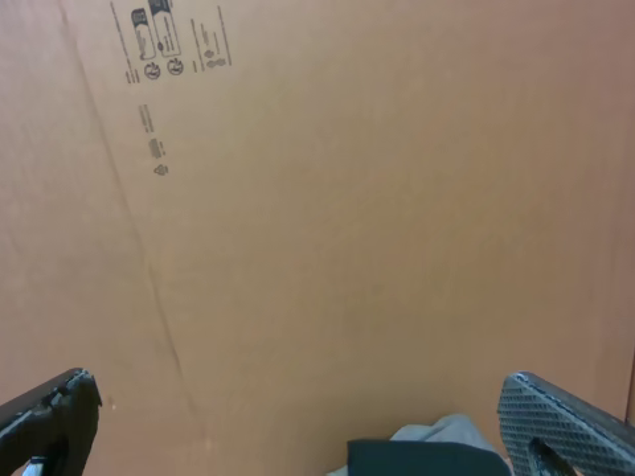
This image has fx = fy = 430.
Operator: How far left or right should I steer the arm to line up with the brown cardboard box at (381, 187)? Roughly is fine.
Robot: right 10 centimetres
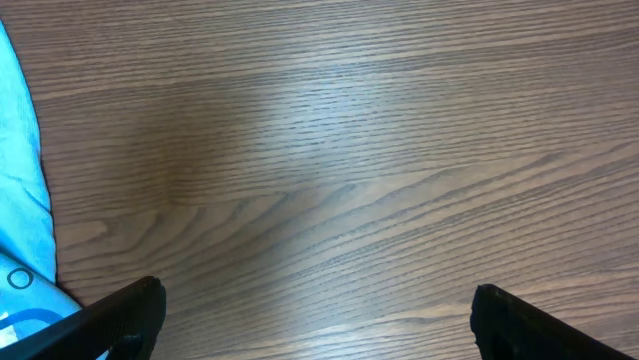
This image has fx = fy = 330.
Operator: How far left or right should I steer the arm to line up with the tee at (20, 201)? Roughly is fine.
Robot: left 20 centimetres
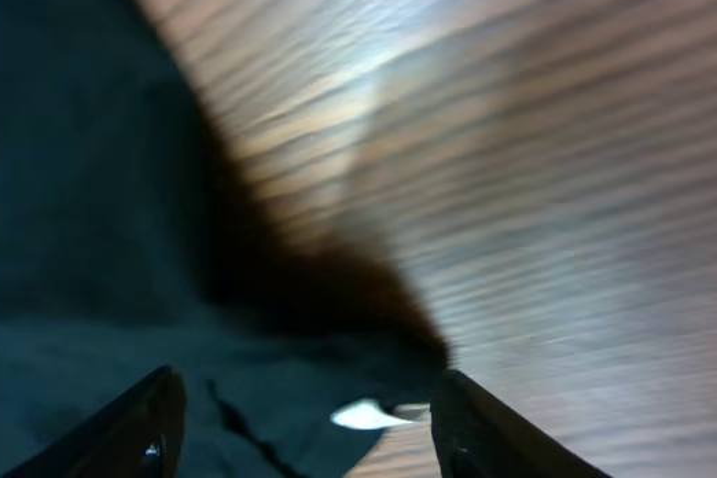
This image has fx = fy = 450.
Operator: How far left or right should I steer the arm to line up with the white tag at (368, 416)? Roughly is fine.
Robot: right 3 centimetres
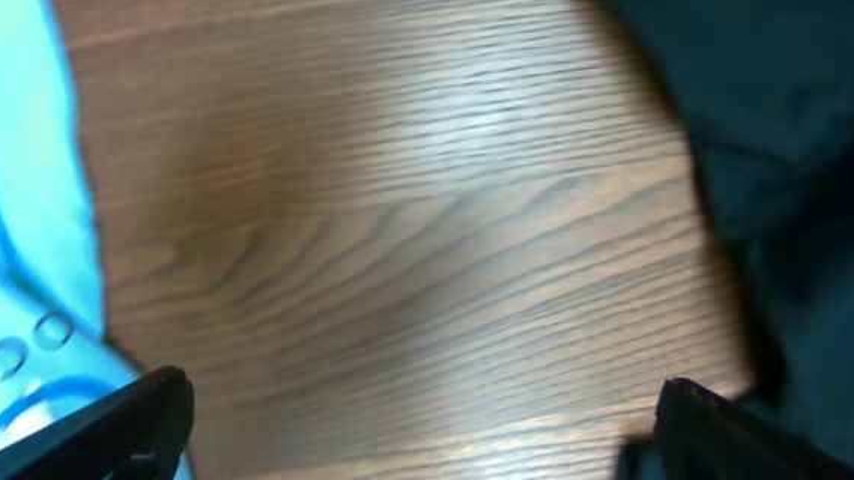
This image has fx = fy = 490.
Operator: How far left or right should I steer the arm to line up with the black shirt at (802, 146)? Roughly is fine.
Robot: right 18 centimetres
